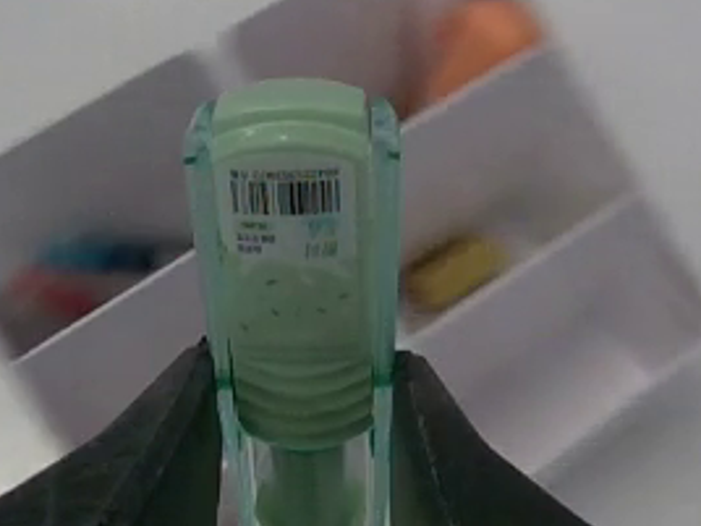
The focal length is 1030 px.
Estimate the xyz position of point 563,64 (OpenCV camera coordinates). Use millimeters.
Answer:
(67, -63, 324)

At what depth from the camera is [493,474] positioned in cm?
9.8

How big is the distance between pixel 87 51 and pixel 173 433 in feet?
1.265

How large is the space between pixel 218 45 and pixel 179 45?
0.565 ft

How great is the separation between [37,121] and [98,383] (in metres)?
0.196

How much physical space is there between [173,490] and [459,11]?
0.258m

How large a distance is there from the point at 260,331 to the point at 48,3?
15.09 inches

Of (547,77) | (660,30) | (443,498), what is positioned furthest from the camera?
(660,30)

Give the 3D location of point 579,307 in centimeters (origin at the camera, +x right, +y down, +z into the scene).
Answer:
(8.1, 1.6, 36.6)

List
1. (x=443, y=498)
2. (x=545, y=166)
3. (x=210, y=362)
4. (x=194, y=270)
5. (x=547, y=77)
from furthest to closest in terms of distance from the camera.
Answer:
(x=545, y=166)
(x=547, y=77)
(x=194, y=270)
(x=210, y=362)
(x=443, y=498)

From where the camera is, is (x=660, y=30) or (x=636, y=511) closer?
(x=636, y=511)

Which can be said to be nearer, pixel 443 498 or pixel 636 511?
pixel 443 498

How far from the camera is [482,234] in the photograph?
1.304ft

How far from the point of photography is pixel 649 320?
35.4cm

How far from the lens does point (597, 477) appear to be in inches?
14.83

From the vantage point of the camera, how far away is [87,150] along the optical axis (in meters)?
0.300

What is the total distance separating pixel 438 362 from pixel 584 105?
0.093m

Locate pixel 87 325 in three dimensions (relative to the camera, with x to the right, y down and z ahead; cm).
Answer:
(-7.3, 1.7, 28.4)

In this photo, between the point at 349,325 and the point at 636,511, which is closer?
the point at 349,325

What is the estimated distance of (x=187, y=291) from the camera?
0.295 meters

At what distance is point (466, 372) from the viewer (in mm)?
350

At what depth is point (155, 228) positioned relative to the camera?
336 mm

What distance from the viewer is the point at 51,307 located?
31.0 centimetres
